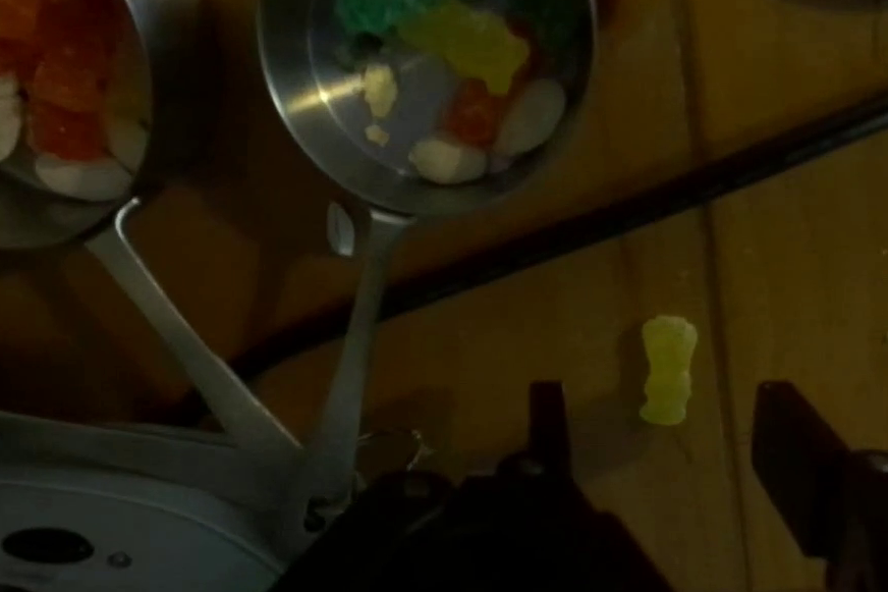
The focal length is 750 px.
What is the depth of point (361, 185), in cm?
14.3
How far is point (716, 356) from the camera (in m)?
0.187
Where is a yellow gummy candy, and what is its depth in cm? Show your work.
Pixel: (454, 33)
Opposite edges: (425, 13), (519, 68)
Span in the image = √((519 − 425)² + (68 − 13)²) = 109 px
True span ≈ 2.1 cm
Depth = focal length × true span / span in the image = 750 × 2.1 / 109 = 14.4 cm
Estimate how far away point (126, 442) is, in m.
0.160
